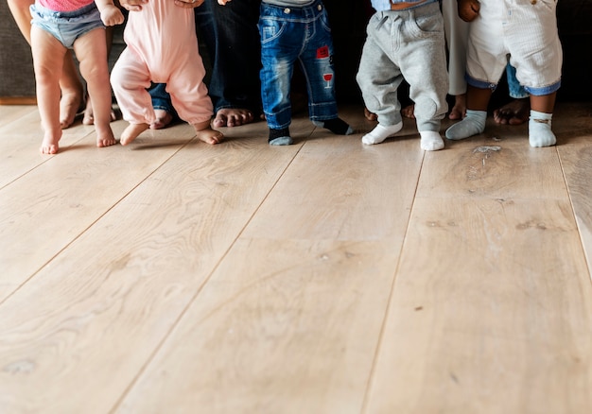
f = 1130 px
Q: How far away does the navy sock at [336, 126] sit from the point where this was shot (m)? Number only.
A: 2.87
Q: Find the real distance, not the image one, between the white sock at [468, 126] and the navy sock at [336, 126]. [m] Number only.
A: 0.33
